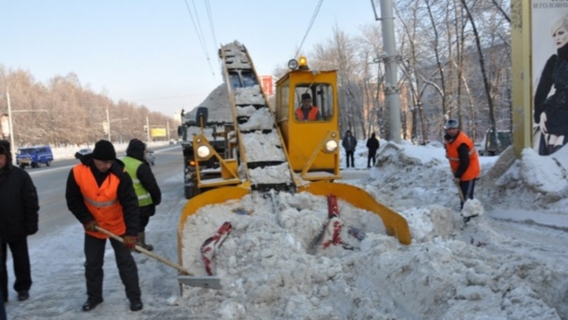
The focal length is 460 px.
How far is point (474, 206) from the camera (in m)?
6.65
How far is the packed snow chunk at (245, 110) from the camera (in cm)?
862.1
